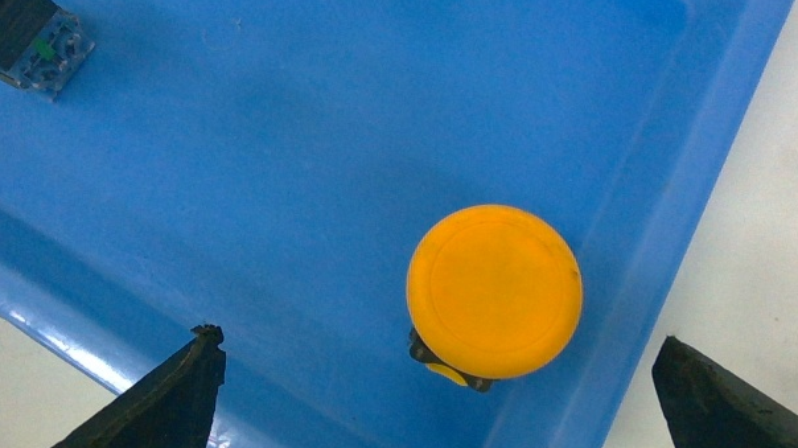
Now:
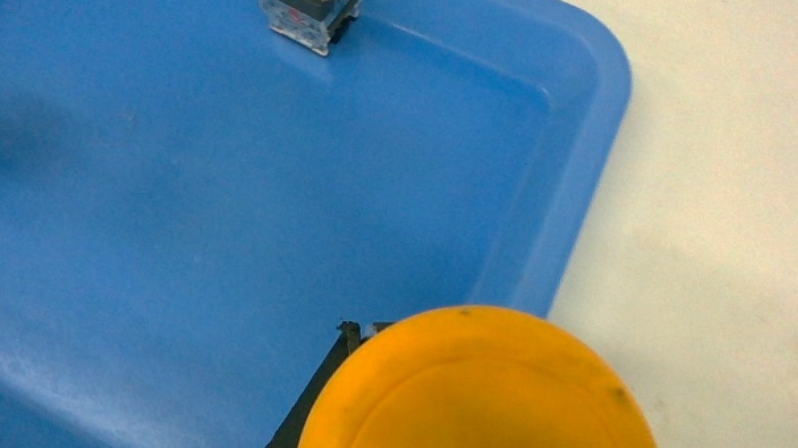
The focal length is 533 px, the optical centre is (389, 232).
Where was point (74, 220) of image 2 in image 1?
[184, 123]
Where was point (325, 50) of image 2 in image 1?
out of view
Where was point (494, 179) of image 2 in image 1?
[620, 91]
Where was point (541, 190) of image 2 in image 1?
[679, 101]
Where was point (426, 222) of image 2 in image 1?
[545, 135]
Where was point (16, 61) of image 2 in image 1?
out of view
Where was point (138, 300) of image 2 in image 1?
[248, 204]
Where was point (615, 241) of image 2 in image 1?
[754, 162]
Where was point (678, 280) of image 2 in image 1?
out of view
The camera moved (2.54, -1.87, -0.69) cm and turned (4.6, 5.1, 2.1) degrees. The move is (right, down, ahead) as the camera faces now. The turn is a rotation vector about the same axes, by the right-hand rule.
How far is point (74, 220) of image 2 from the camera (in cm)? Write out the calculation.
In image 1: (184, 123)
Lens distortion: small
Without the rotation = (184, 123) rotated by (-4.6, -5.1, -2.1) degrees = (127, 172)
Parallax in x = 127 - 74 = 53 px
Pixels from centre = 127 - 389 = -262 px
Depth = (focal length * move right - pixels from centre * move ahead) / parallax = (533 * 2.54 - (-262) * (-0.69)) / 53 = (1353.82 - 180.78) / 53 = 1173.04 / 53 = 22.1 cm
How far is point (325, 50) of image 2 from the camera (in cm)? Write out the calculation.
In image 1: out of view, so can't triangulate
Depth ≈ 23.9 cm
